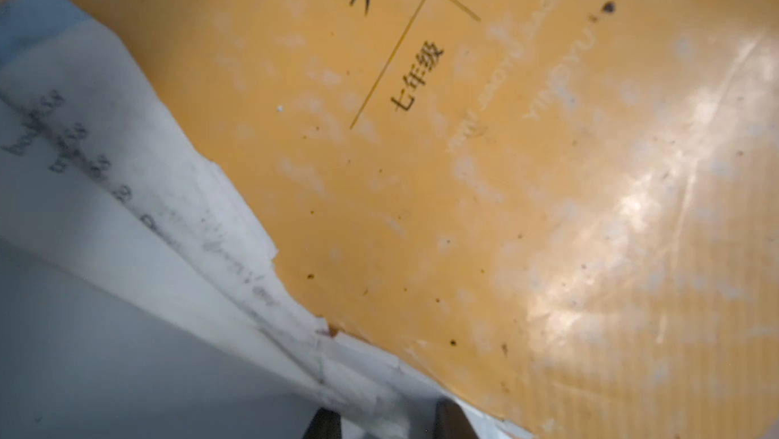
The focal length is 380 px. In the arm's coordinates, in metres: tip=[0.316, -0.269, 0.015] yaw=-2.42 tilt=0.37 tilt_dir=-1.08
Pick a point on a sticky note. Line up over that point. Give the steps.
Sticky note: pixel (91, 160)
Going straight down, the gripper lands at: (393, 393)
Error right in the picture ≈ -0.064 m
Error up in the picture ≈ 0.055 m
Picture right, in the arm's axes = (cos(yaw), sin(yaw)) = (cos(-2.42), sin(-2.42)) = (-0.751, -0.661)
Picture up, in the arm's axes = (-sin(yaw), cos(yaw)) = (0.661, -0.751)
Move = error right × picture right + error up × picture up = -0.064 × (-0.751, -0.661) + 0.055 × (0.661, -0.751) = (0.084, 0.001) m
Goal = tip + move = (0.316, -0.269) + (0.084, 0.001) = (0.400, -0.268) m
Distance to move = √(0.084² + 0.001²) = 0.084 m
Already lined up (within 0.02 m)? 0.084 ≥ 0.02, so no
